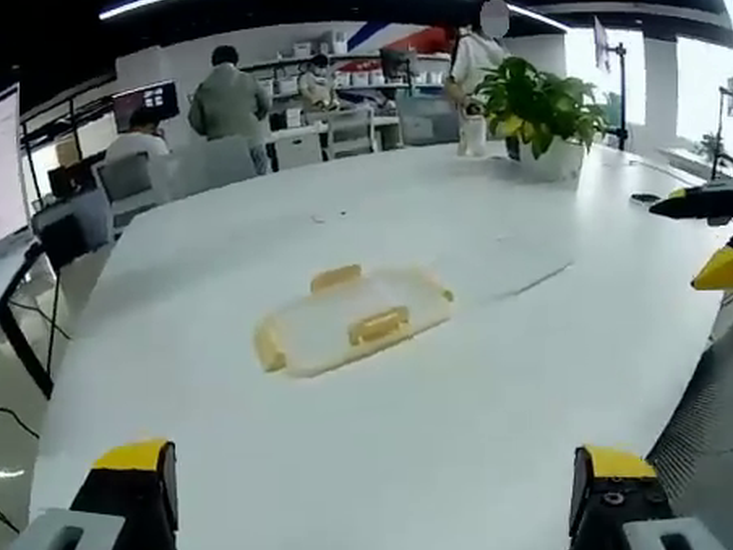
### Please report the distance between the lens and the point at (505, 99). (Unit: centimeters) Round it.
That's 74 centimeters.

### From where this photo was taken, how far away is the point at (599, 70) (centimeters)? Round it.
Estimated at 166 centimeters.

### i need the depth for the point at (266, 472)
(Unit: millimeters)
It's roughly 199 millimeters from the lens.

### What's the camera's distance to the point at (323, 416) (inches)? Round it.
10 inches from the camera.

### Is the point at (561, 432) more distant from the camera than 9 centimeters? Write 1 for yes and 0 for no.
1

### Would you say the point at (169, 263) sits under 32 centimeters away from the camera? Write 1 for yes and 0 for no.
0

